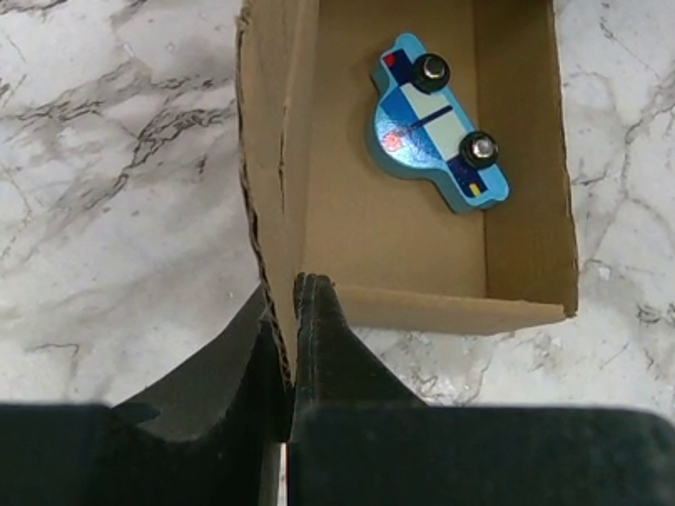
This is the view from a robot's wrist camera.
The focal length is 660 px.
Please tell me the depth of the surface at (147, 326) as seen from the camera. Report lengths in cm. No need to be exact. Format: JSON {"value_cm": 24}
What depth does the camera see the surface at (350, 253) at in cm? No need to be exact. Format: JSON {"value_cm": 26}
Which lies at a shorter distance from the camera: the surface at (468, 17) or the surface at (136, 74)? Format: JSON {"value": "surface at (136, 74)"}
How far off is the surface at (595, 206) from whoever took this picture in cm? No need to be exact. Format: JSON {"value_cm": 32}
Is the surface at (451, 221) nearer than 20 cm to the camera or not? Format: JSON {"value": false}
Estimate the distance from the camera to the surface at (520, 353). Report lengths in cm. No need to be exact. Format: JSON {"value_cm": 29}
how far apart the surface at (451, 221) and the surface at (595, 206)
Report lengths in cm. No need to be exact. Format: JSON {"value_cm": 8}
